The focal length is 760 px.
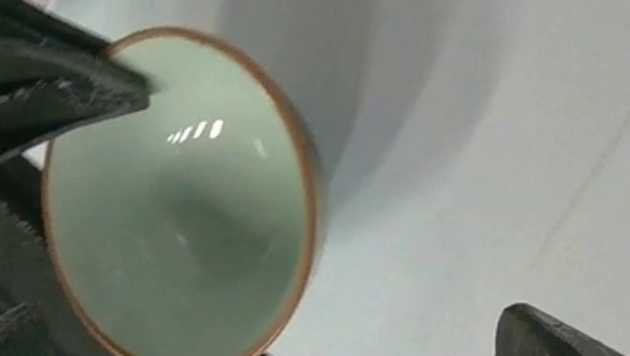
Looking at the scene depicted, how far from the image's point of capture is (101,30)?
36.5cm

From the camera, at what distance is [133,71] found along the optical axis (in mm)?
271

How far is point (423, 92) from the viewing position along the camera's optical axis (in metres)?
0.276

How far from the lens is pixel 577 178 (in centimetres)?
24.8

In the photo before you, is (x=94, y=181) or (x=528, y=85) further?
(x=94, y=181)

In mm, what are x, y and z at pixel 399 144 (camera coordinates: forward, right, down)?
(282, 30, -12)

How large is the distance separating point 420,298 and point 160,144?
116 mm

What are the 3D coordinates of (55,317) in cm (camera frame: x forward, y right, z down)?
(39.9, -13.9, 7.5)

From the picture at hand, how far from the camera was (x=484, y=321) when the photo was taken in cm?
26.8

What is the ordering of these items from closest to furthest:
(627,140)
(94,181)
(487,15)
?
(627,140) < (487,15) < (94,181)

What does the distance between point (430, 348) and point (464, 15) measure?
0.389 ft

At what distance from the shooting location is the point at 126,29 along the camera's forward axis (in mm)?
356

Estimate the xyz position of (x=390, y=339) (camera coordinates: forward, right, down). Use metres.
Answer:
(0.289, 0.028, 0.061)

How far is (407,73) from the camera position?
0.915ft

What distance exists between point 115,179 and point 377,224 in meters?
0.104

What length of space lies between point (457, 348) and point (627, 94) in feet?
0.338

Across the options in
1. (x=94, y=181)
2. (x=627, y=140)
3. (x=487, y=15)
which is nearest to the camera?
(x=627, y=140)

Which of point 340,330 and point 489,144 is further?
point 340,330

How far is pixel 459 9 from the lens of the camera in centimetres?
26.7

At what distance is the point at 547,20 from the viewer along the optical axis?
0.251m

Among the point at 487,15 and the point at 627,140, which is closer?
the point at 627,140

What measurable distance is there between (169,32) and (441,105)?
0.097m

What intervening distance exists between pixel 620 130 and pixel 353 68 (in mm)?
98
